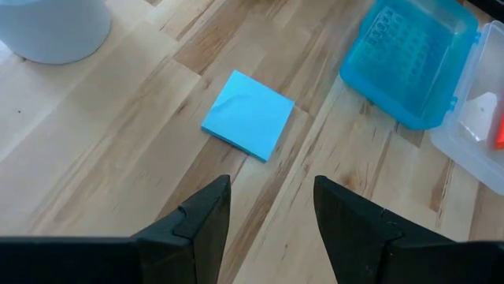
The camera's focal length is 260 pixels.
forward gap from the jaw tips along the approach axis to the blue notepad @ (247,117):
16.6 cm.
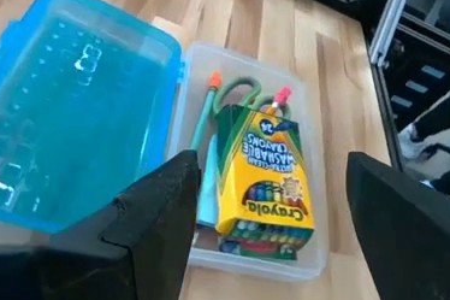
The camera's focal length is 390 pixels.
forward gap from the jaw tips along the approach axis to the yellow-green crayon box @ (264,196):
16.0 cm.
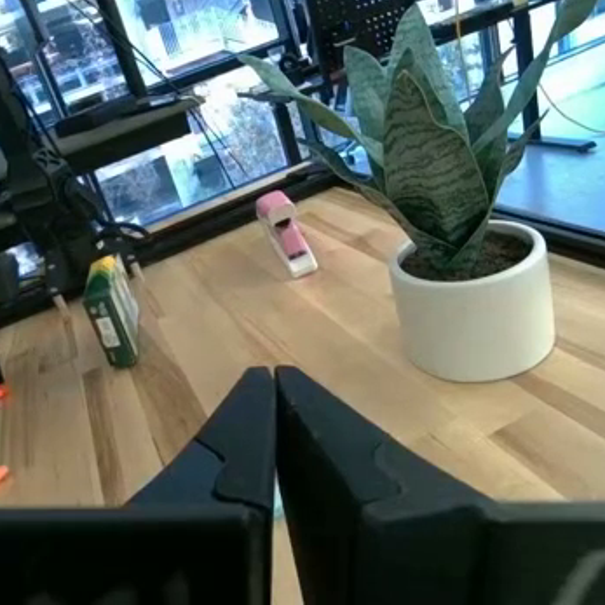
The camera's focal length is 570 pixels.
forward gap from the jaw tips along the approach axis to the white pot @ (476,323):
21.9 cm.
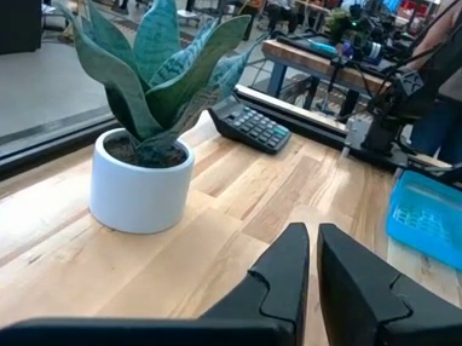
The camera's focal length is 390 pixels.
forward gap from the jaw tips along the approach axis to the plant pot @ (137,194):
24.8 cm.
